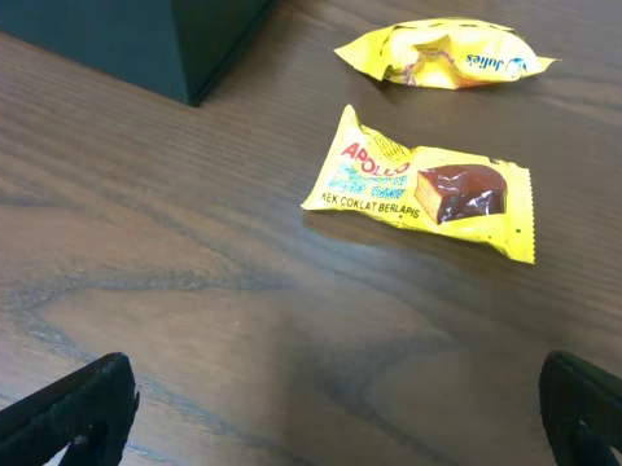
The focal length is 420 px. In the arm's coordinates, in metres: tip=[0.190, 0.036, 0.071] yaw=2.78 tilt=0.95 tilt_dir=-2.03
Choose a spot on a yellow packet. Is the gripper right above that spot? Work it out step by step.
Yellow packet: at (456, 194)
Going straight down, the gripper lands at: (302, 420)
Offset right in the picture ≈ 0.066 m
Offset up in the picture ≈ 0.095 m
Picture right, in the arm's axes = (cos(yaw), sin(yaw)) = (cos(2.78), sin(2.78)) = (-0.935, 0.354)
Picture up, in the arm's axes = (-sin(yaw), cos(yaw)) = (-0.354, -0.935)
Move = offset right × picture right + offset up × picture up = 0.066 × (-0.935, 0.354) + 0.095 × (-0.354, -0.935) = (-0.095, -0.065) m
Goal = tip + move = (0.190, 0.036) + (-0.095, -0.065) = (0.095, -0.029) m
Length of the move = √((-0.095)² + (-0.065)²) = 0.115 m
Lined up (within 0.02 m)? 0.115 ≥ 0.02, so no
